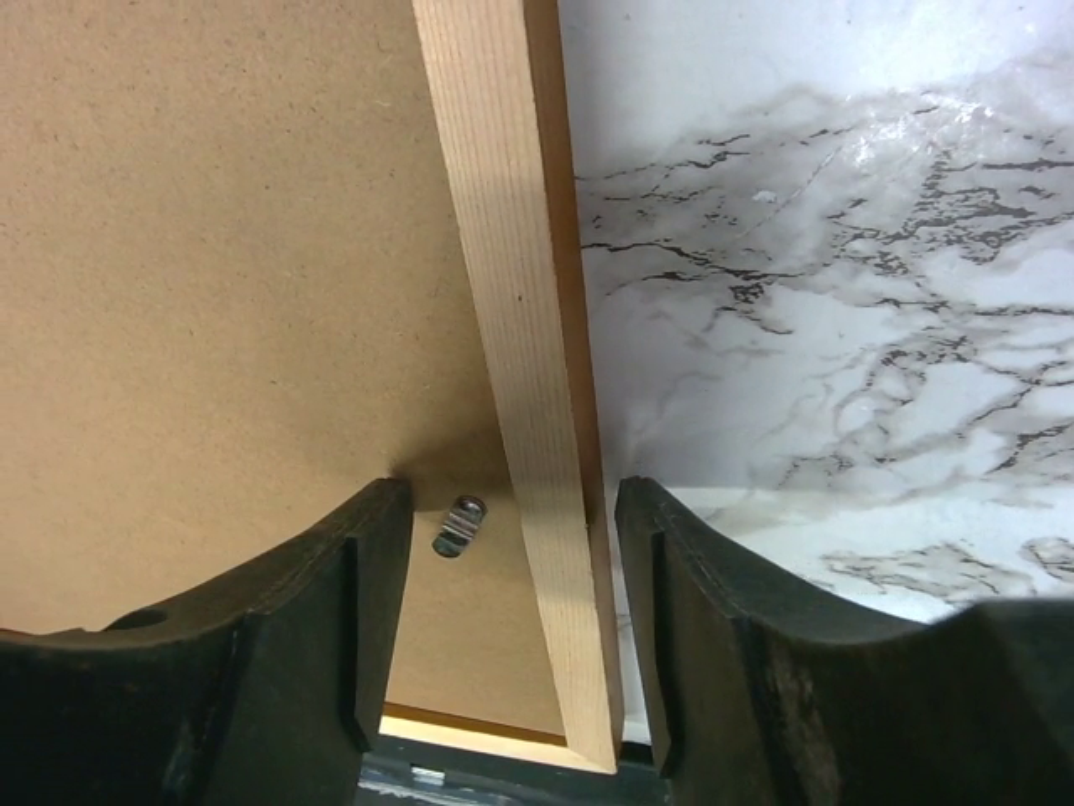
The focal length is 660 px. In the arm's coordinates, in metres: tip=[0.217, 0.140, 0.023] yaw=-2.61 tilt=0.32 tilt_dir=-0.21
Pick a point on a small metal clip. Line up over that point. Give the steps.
Small metal clip: pixel (460, 528)
Spot straight below the gripper: (514, 493)
Gap right in the picture: about -0.014 m
Gap up in the picture: about -0.014 m
Picture right, in the arm's axes = (cos(yaw), sin(yaw)) = (cos(-2.61), sin(-2.61)) = (-0.862, -0.507)
Picture up, in the arm's axes = (-sin(yaw), cos(yaw)) = (0.507, -0.862)
Move = gap right * picture right + gap up * picture up = -0.014 * (-0.862, -0.507) + (-0.014) * (0.507, -0.862) = (0.005, 0.019) m
Goal = tip + move = (0.217, 0.140) + (0.005, 0.019) = (0.222, 0.159) m
Distance to move = sqrt(0.005^2 + 0.019^2) = 0.01965 m
Already lined up (within 0.02 m)? 0.01965 < 0.02, so yes
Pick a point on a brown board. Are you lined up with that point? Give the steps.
Brown board: pixel (240, 340)
Spot straight below the gripper: (514, 493)
Gap right in the picture: about -0.062 m
Gap up in the picture: about 0.031 m
Picture right, in the arm's axes = (cos(yaw), sin(yaw)) = (cos(-2.61), sin(-2.61)) = (-0.862, -0.507)
Picture up, in the arm's axes = (-sin(yaw), cos(yaw)) = (0.507, -0.862)
Move = gap right * picture right + gap up * picture up = -0.062 * (-0.862, -0.507) + 0.031 * (0.507, -0.862) = (0.069, 0.005) m
Goal = tip + move = (0.217, 0.140) + (0.069, 0.005) = (0.286, 0.145) m
Distance to move = sqrt(0.069^2 + 0.005^2) = 0.069 m
Lined up (within 0.02 m)? 0.069 >= 0.02, so no
